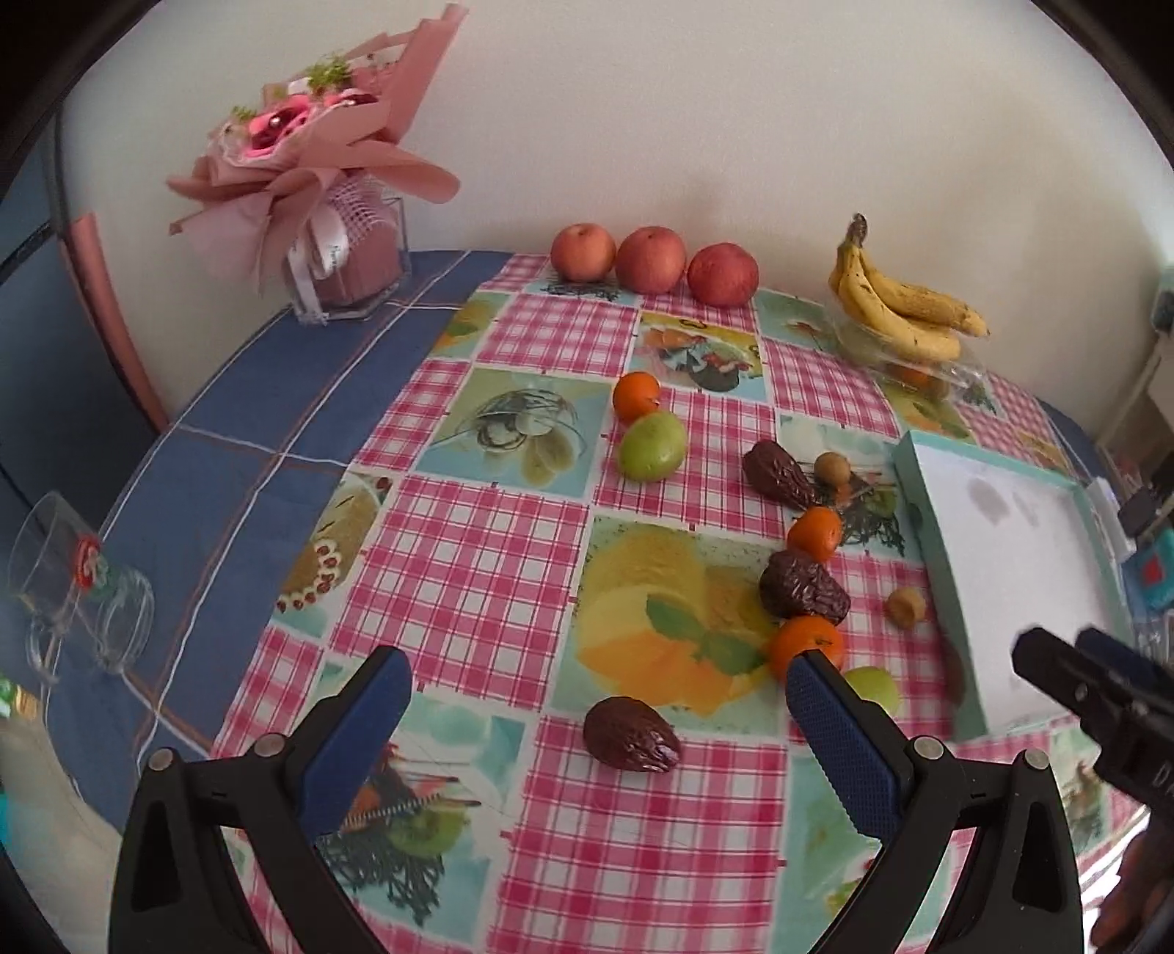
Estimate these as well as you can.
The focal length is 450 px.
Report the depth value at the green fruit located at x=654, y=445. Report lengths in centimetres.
25.7 cm.
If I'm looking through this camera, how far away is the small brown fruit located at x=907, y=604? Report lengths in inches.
8.4 in.
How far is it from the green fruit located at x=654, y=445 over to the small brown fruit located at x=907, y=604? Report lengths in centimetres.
18.0 cm.
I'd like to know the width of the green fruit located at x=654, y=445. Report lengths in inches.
1.6 in.
